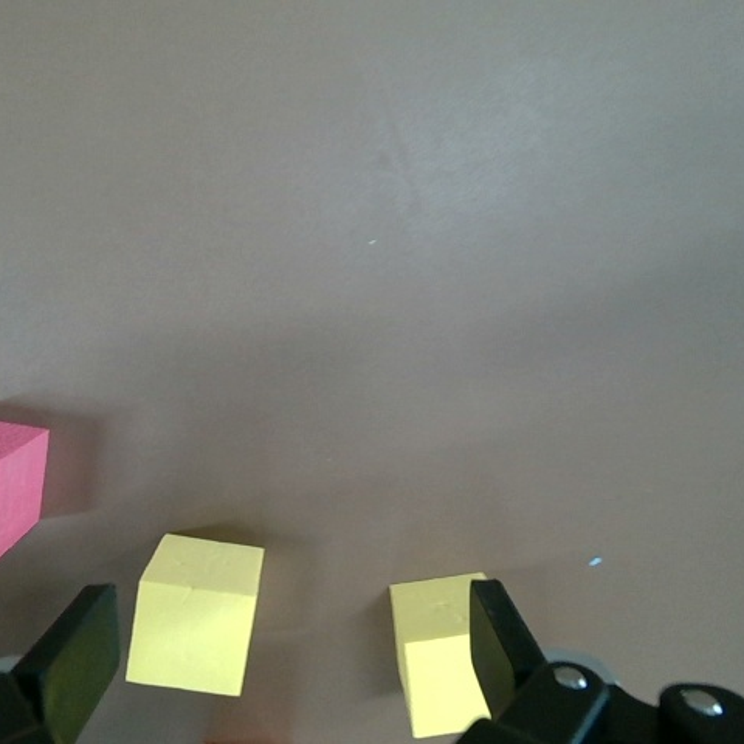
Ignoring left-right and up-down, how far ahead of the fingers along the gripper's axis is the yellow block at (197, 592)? 14.4 cm
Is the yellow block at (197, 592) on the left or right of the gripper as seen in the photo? Left
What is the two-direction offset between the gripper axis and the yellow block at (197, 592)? 6.0 cm left and 7.2 cm down
